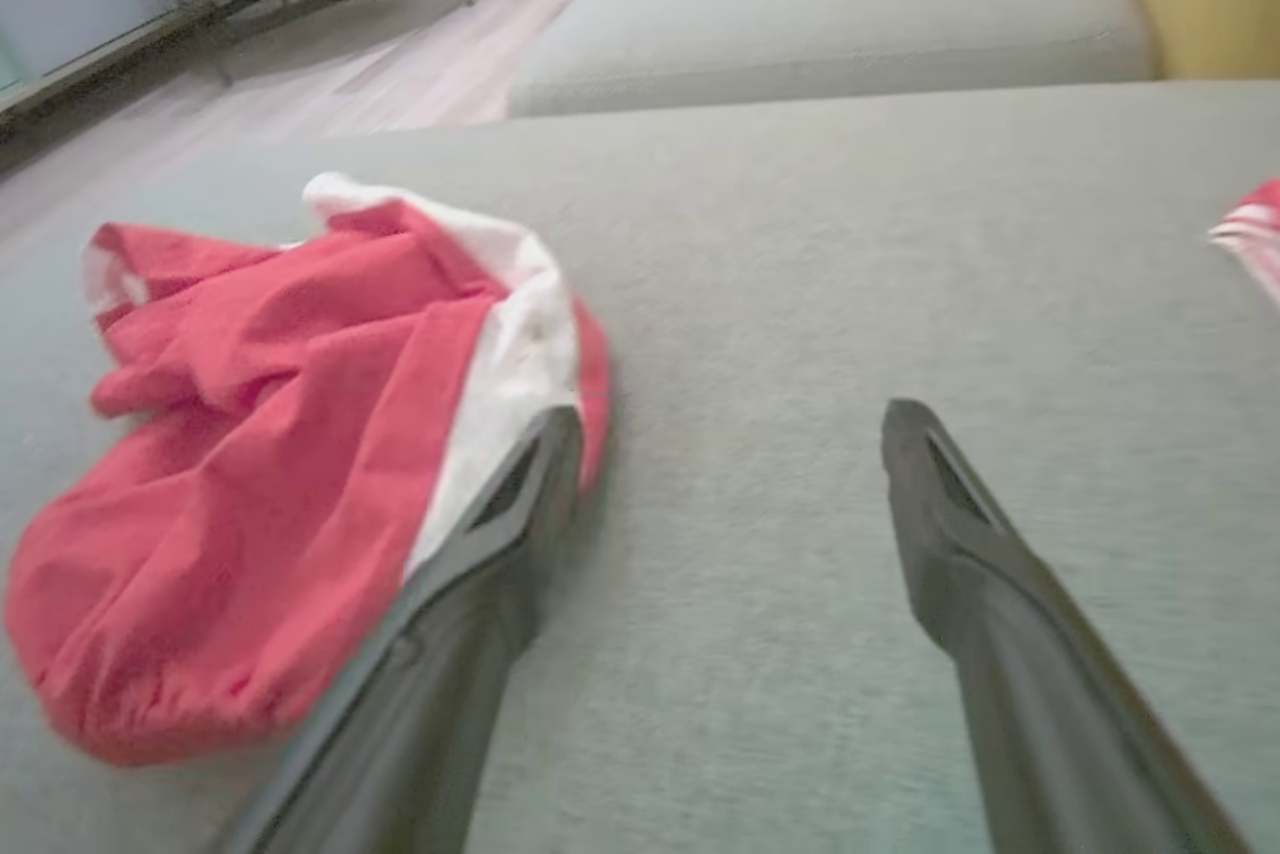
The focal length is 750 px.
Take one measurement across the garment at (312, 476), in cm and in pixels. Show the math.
Actual size ≈ 18.1 cm
Edges: (247, 742), (384, 189)
Size in pixels = √((384 − 247)² + (742 − 189)²) = 570 px
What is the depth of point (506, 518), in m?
0.087
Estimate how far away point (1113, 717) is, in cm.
6.2
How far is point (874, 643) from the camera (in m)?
0.188
